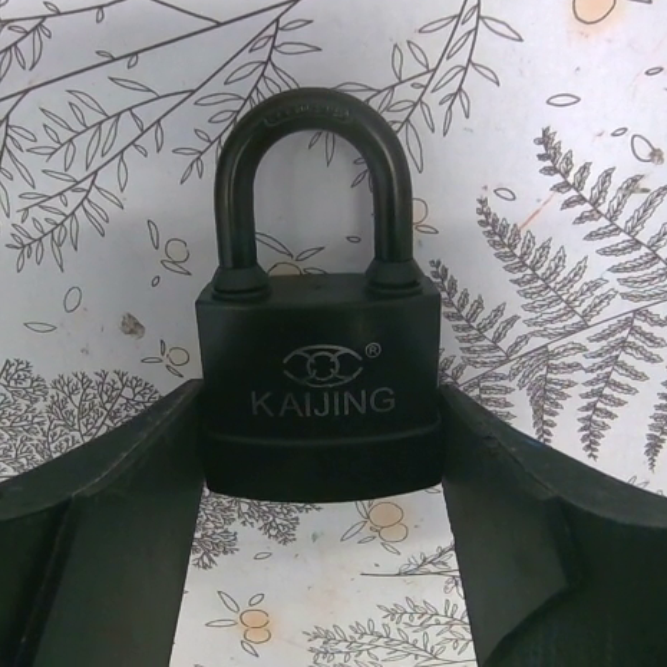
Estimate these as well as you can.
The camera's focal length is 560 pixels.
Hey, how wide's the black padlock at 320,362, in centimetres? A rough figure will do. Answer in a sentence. Width-wise, the black padlock at 320,362 comes in at 5 centimetres.
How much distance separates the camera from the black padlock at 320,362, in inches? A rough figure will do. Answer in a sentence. The camera sees the black padlock at 320,362 at a depth of 5 inches.
